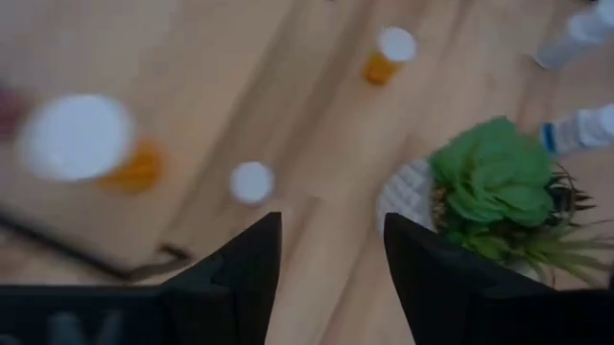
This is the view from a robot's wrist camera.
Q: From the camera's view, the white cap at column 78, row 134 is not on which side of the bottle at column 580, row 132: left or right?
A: right
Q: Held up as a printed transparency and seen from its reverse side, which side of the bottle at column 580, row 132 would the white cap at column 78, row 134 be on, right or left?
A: right
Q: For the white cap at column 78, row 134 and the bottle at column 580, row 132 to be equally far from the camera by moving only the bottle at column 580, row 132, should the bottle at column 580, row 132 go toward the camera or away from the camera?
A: toward the camera
